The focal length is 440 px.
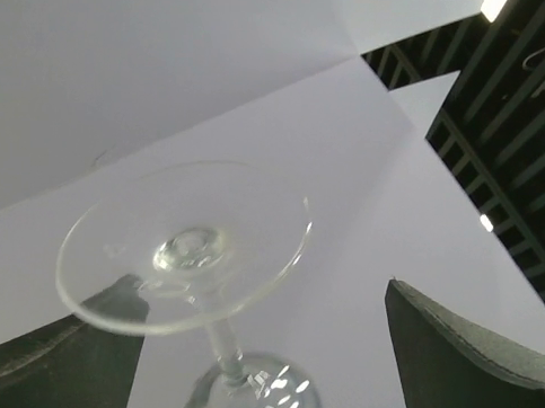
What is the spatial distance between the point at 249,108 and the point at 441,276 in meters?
0.448

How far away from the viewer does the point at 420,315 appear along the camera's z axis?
11.0cm

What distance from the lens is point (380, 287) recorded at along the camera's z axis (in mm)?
682

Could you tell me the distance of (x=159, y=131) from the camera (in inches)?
31.62

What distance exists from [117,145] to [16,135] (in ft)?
0.532

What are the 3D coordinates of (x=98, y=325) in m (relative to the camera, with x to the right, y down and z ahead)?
(-0.043, 0.030, 0.110)

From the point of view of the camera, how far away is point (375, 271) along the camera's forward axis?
693 mm

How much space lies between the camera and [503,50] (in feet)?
7.104

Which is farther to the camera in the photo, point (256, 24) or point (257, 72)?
point (257, 72)

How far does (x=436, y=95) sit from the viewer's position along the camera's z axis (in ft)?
3.575

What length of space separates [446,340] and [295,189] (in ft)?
2.156

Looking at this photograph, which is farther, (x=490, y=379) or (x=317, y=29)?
(x=317, y=29)

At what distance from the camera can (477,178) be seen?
266.8 centimetres

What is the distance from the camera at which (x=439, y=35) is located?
8.285 ft

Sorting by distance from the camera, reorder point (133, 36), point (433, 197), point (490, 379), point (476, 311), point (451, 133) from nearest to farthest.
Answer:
1. point (490, 379)
2. point (133, 36)
3. point (476, 311)
4. point (433, 197)
5. point (451, 133)

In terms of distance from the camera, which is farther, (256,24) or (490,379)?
(256,24)

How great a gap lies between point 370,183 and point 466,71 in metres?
2.021

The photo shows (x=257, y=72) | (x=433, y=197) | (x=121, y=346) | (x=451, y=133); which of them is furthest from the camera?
(x=451, y=133)

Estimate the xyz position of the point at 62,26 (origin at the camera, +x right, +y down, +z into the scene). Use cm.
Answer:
(-25.2, -21.3, 55.2)

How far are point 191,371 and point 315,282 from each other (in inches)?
9.26

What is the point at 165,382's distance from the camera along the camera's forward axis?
26.03 inches

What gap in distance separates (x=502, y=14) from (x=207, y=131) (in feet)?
6.195

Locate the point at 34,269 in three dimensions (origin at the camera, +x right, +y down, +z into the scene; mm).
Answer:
(-398, 111, 742)
